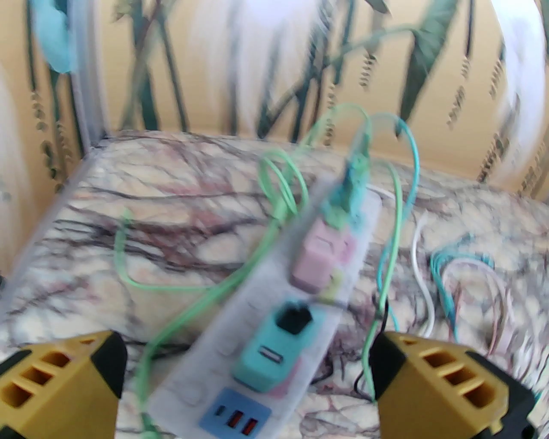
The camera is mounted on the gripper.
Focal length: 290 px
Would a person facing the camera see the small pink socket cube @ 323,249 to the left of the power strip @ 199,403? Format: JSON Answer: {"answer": "yes"}
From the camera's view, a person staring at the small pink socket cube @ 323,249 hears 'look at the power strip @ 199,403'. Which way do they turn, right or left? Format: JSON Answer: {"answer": "left"}
